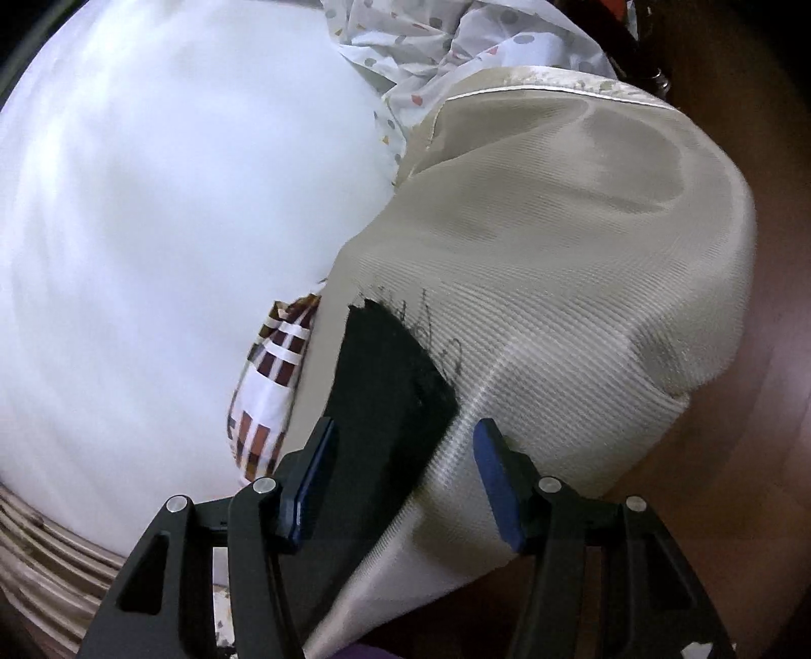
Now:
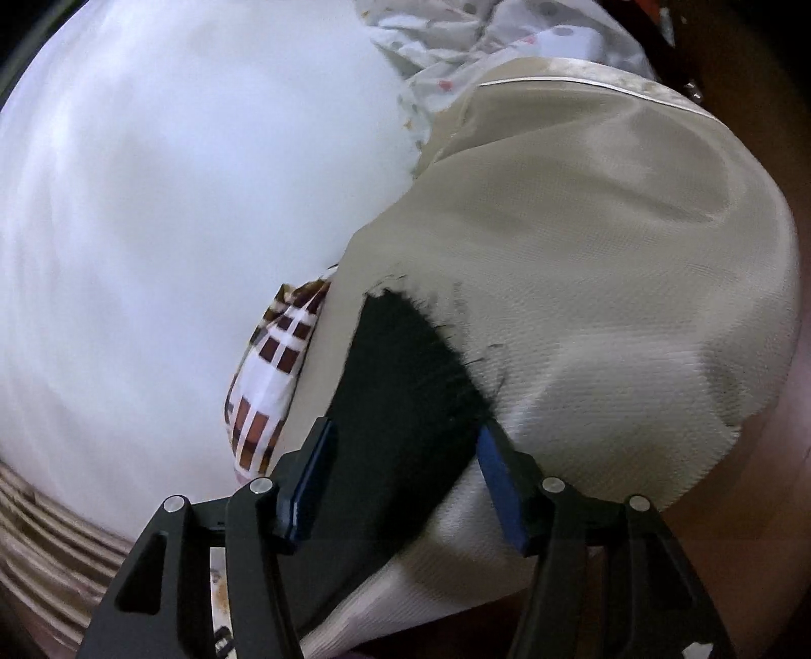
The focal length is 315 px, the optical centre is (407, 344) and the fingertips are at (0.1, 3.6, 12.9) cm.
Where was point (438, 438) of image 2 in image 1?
[417, 431]
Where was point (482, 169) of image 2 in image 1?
[452, 181]
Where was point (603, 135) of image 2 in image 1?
[565, 137]
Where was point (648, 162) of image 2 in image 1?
[606, 159]
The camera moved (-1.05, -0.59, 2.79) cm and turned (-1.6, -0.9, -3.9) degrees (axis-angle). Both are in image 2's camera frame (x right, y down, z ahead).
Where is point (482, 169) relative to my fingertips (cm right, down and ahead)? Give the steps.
Same point in image 1: (452, 181)
Lens distortion: too large to triangulate
Estimated depth ≈ 26.8 cm
Right of the camera ≈ 7.4 cm
Down from the camera ≈ -17.2 cm
From the fingertips = (right, down, depth) − fingertips = (7.4, -17.2, 26.8) − (0.1, 3.6, 12.9) = (7.3, -20.8, 13.9) cm
Between the fingers? no
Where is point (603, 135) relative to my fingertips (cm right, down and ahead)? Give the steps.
Same point in image 1: (565, 137)
Lens distortion: too large to triangulate
Estimated depth ≈ 17.9 cm
Right of the camera ≈ 16.3 cm
Down from the camera ≈ -17.4 cm
From the fingertips = (right, down, depth) − fingertips = (16.3, -17.4, 17.9) − (0.1, 3.6, 12.9) = (16.2, -21.0, 5.0) cm
Between the fingers? no
